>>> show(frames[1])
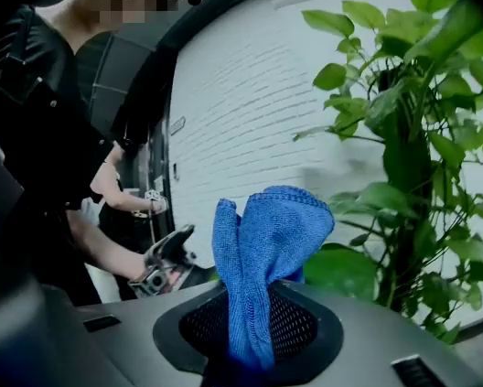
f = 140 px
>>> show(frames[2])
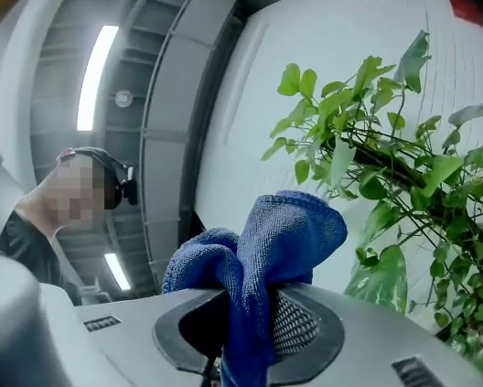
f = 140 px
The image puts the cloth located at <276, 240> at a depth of 84 mm.
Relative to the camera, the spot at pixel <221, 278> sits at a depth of 80 mm.
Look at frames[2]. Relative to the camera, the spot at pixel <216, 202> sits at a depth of 2358 mm.
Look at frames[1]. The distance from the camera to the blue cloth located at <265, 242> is 89 mm.
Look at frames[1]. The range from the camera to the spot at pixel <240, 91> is 925 mm.
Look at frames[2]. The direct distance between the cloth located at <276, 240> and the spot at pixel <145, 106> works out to 2282 mm.
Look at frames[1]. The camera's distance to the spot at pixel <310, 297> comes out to 63 mm.
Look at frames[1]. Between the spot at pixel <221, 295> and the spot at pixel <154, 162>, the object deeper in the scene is the spot at pixel <154, 162>.
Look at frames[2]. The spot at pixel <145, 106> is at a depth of 1533 mm.
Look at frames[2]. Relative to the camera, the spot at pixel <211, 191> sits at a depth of 2490 mm.
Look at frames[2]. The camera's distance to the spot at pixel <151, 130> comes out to 1668 mm.
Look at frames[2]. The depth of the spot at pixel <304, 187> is 1062 mm.
